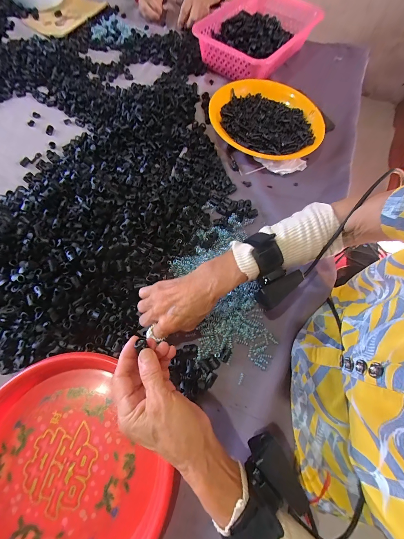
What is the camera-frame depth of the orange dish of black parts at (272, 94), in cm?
50.5
